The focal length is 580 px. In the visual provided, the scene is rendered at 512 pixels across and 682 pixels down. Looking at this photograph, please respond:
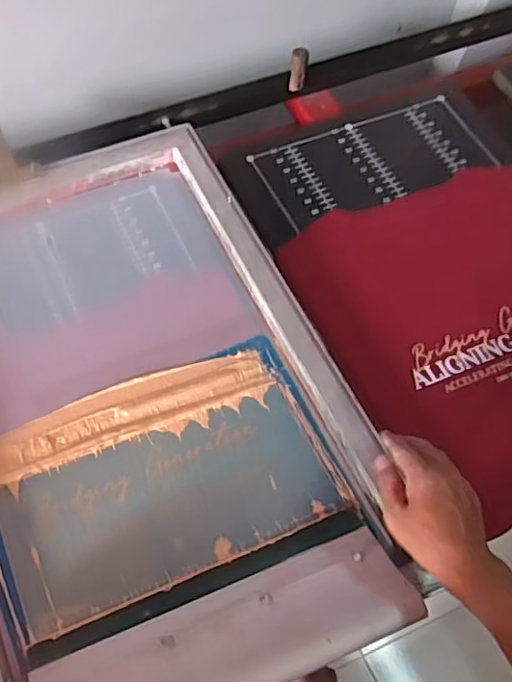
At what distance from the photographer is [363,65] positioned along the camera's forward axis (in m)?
0.977

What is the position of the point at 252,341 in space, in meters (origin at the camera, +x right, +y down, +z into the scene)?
(-0.008, 0.005, 0.702)

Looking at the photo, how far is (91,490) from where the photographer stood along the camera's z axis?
58.0 centimetres

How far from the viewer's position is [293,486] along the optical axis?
61.3 cm

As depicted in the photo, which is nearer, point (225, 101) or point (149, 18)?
point (149, 18)

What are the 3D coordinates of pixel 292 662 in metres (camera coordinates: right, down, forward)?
(0.031, 0.278, 0.475)

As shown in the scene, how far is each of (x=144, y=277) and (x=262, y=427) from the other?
0.243 metres

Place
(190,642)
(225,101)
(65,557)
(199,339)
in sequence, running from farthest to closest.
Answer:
(225,101) → (199,339) → (65,557) → (190,642)

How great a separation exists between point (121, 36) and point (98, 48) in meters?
0.032

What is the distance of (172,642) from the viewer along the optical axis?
486mm

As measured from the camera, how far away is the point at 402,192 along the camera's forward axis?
839 millimetres

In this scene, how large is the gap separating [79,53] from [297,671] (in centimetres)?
76.2

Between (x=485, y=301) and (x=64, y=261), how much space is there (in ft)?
1.721

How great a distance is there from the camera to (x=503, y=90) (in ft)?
3.266

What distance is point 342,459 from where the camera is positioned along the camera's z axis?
24.76 inches

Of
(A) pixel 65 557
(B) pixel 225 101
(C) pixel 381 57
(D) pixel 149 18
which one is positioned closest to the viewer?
(A) pixel 65 557

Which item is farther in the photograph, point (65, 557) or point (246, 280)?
point (246, 280)

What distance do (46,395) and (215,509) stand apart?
23.7 centimetres

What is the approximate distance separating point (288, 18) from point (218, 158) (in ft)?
0.699

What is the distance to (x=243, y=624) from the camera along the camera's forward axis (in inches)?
19.66

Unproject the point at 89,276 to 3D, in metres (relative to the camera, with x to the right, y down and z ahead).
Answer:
(-0.212, -0.076, 0.723)

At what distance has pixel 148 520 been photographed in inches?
22.54
